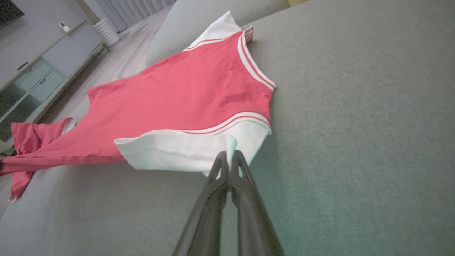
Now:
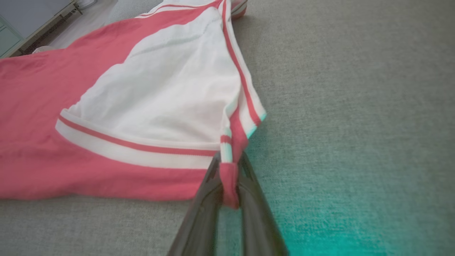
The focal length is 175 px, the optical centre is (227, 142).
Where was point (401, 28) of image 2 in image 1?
[342, 34]
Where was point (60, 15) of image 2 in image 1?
[92, 55]
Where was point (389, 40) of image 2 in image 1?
[333, 43]
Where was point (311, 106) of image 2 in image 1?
[291, 82]
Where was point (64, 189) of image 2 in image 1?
hidden
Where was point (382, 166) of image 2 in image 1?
[323, 100]
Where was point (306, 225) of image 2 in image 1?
[290, 127]
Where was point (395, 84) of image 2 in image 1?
[333, 65]
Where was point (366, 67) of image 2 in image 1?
[319, 59]
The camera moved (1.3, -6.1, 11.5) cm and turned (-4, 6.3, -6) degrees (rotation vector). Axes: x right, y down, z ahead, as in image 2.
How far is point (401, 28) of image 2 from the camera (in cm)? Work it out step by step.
Match in image 1: (342, 34)
Lens distortion: too large to triangulate
Depth ≈ 12.6 cm
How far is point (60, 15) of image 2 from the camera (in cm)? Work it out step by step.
Match in image 1: (92, 55)
Lens distortion: too large to triangulate
Depth ≈ 200.0 cm
